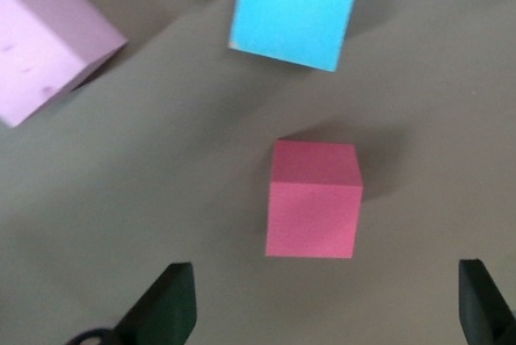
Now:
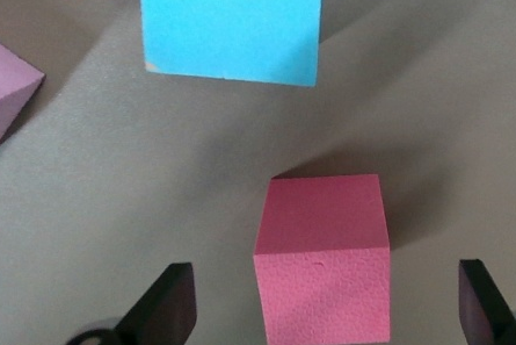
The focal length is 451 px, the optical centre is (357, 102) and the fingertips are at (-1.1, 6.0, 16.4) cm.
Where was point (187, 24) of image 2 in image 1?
[262, 22]
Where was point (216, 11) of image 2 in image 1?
[281, 17]
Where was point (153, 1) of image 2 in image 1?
[244, 5]
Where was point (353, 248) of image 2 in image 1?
[339, 184]
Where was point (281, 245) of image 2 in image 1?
[288, 179]
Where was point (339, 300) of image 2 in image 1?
[322, 222]
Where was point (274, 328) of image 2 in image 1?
[273, 238]
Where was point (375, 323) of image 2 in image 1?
[344, 243]
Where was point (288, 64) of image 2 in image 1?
[319, 55]
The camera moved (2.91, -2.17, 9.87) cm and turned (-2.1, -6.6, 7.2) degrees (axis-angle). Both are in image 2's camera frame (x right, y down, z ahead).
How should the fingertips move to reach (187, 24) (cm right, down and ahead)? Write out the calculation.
Match in image 1: (262, 22)
Lens distortion: small
With the camera's turn undone = (262, 22) rotated by (2.1, 6.6, -7.2) degrees = (304, 16)
Shift in x = 304 - 187 = 117 px
Pixels from centre = 304 - 357 = -53 px
Depth = (focal length × move right - pixels from centre × move ahead) / shift = (451 × 2.91 - (-53) × 9.87) / 117 = (1312.41 - (-523.11)) / 117 = 1835.52 / 117 = 15.7 cm
Right of the camera = (x - centre x) × depth / focal length = (187 - 357) × 15.7 / 451 = -5.9 cm
Down from the camera = (y - centre y) × depth / focal length = (24 - 102) × 15.7 / 451 = -2.7 cm
From the fingertips = (right, down, depth) - fingertips = (-5.9, -2.7, 15.7) - (-1.1, 6.0, 16.4) = (-4.8, -8.7, -0.7) cm
Between the fingers? no
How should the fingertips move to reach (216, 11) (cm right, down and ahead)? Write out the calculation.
Match in image 1: (281, 17)
Lens distortion: small
With the camera's turn undone = (281, 17) rotated by (2.1, 6.6, -7.2) degrees = (322, 8)
Shift in x = 322 - 216 = 106 px
Pixels from centre = 322 - 357 = -35 px
Depth = (focal length × move right - pixels from centre × move ahead) / shift = (451 × 2.91 - (-35) × 9.87) / 106 = (1312.41 - (-345.45)) / 106 = 1657.86 / 106 = 15.6 cm
Right of the camera = (x - centre x) × depth / focal length = (216 - 357) × 15.6 / 451 = -4.9 cm
Down from the camera = (y - centre y) × depth / focal length = (11 - 102) × 15.6 / 451 = -3.1 cm
From the fingertips = (right, down, depth) - fingertips = (-4.9, -3.1, 15.6) - (-1.1, 6.0, 16.4) = (-3.8, -9.1, -0.8) cm
Between the fingers? no
